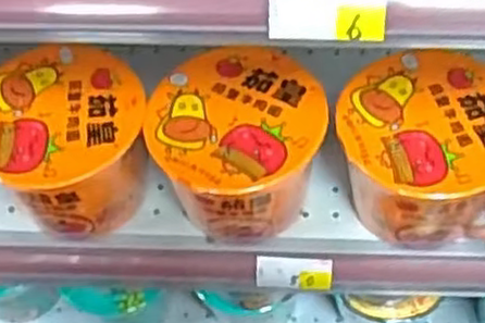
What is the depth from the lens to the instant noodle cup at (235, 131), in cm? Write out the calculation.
Edges: (235, 46), (235, 240)
Physical size across the view ≈ 15.3 cm
Size in the image = 240 - 46 = 194 px
Focal length ≈ 790 px
Distance from the camera = focal length × physical size / size in the image = 790 × 15.3 / 194 = 62.3 cm
